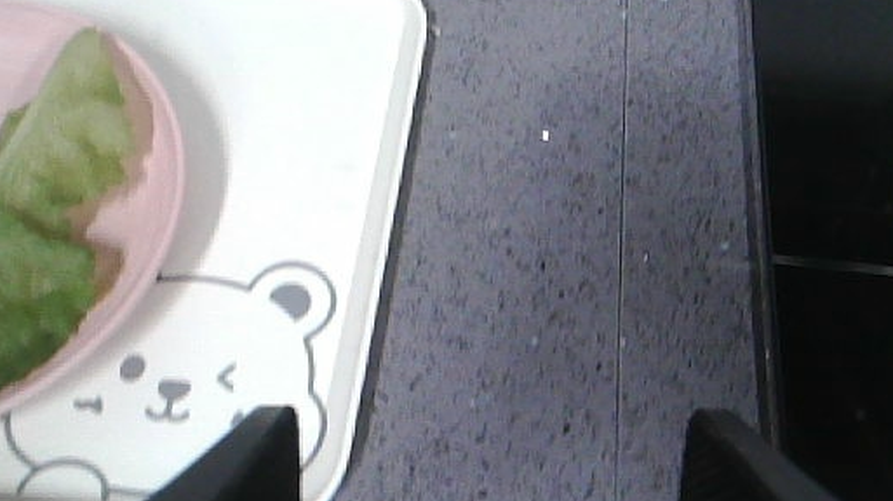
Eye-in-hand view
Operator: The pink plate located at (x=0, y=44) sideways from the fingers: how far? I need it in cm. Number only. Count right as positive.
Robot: -21
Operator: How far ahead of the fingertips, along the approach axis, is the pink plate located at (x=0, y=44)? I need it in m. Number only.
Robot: 0.28
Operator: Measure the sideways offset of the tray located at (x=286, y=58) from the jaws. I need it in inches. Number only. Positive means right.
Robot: -4
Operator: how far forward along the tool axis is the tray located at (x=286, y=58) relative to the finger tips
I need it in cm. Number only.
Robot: 30
